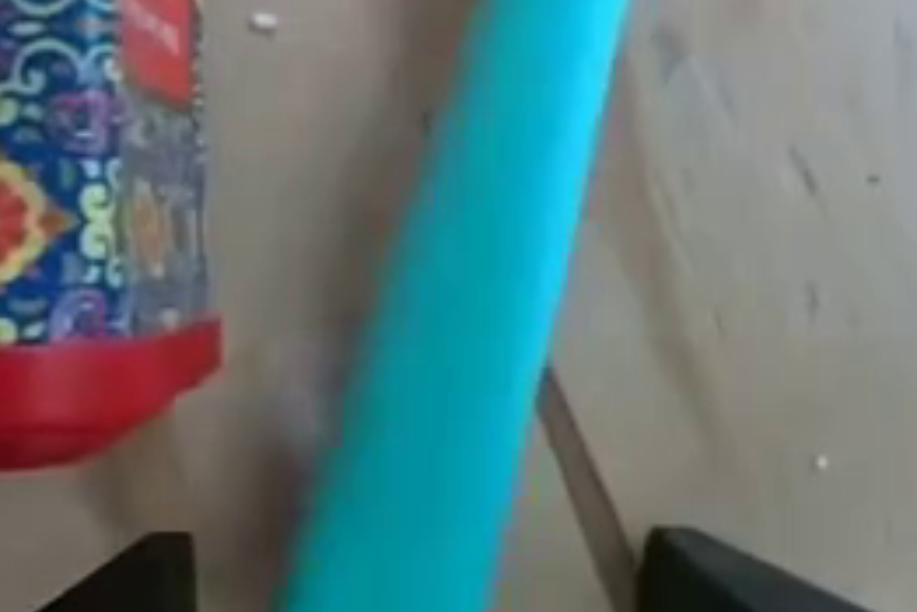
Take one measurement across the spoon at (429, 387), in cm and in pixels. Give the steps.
Actual size ≈ 1.5 cm
Opposite edges: (353, 364), (530, 419)
Size in the image = √((530 − 353)² + (419 − 364)²) = 185 px
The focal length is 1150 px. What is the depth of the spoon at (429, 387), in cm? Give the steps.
Distance from the camera = focal length × actual size ÷ size in the image = 1150 × 1.5 ÷ 185 = 9.3 cm
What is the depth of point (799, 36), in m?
0.099
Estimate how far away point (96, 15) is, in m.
0.063
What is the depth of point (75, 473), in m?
0.108
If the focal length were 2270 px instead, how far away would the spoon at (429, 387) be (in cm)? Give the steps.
Distance from the camera = focal length × actual size ÷ size in the image = 2270 × 1.5 ÷ 185 = 18.4 cm
